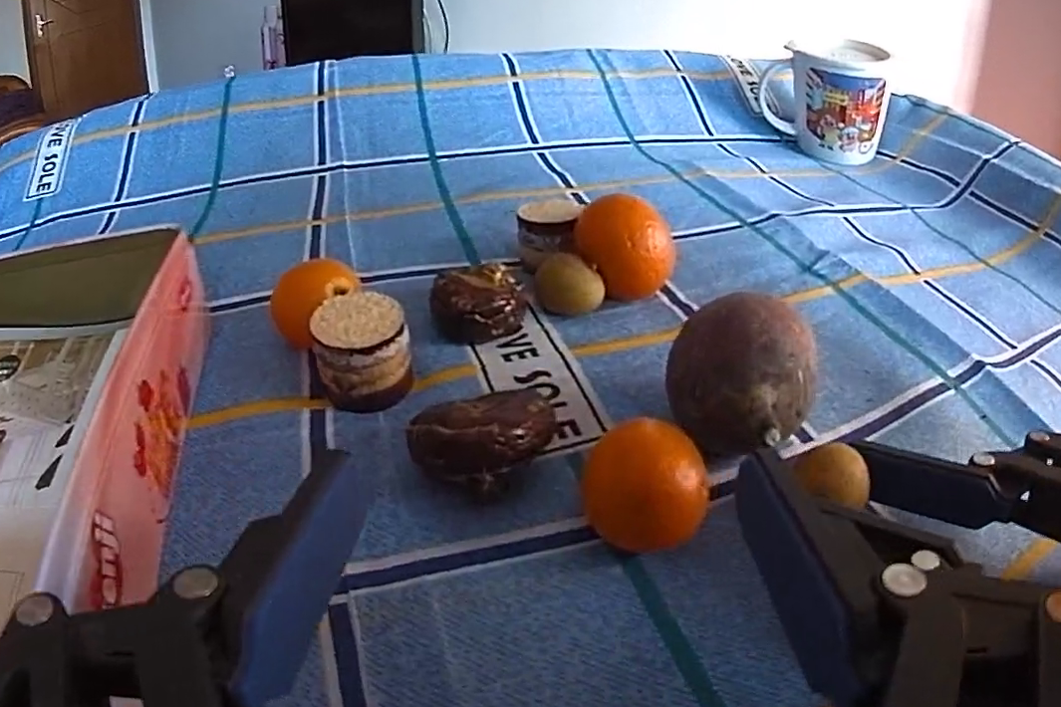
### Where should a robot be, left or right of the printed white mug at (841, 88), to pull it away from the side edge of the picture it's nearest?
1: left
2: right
1

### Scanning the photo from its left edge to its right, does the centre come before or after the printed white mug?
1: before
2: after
1

